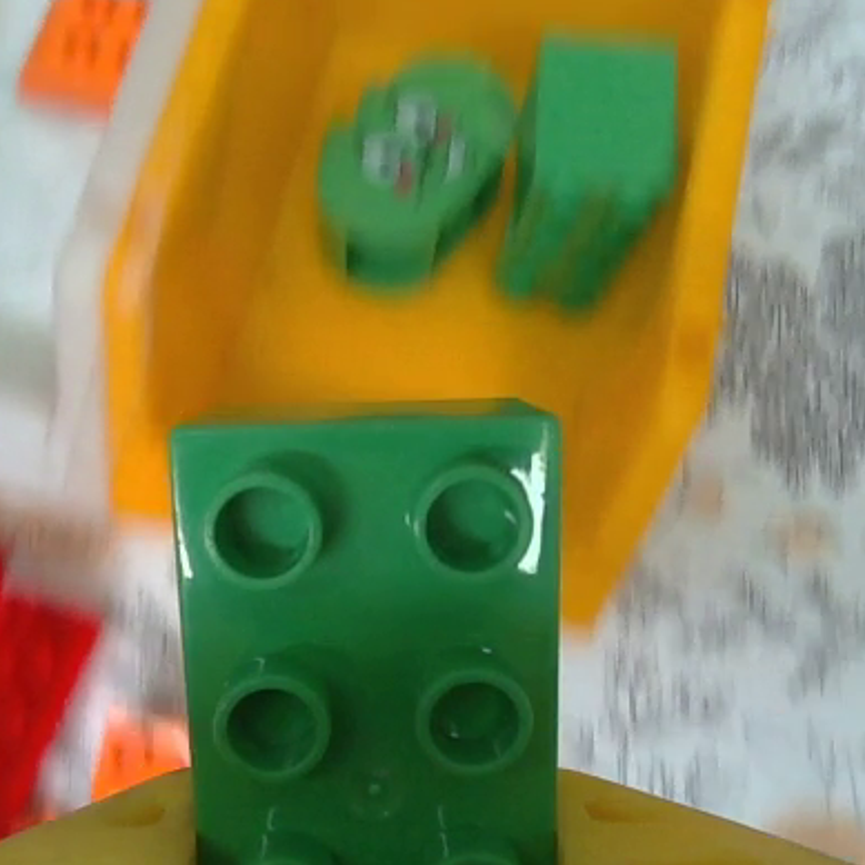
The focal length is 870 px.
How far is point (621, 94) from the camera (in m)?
0.195
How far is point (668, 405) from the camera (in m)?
0.167
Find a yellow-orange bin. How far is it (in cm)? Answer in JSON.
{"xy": [232, 314], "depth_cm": 23.6}
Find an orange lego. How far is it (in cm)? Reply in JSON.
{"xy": [78, 58], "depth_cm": 25.1}
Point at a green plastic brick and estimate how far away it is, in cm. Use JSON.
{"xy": [370, 559], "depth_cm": 7.2}
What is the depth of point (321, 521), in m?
0.070
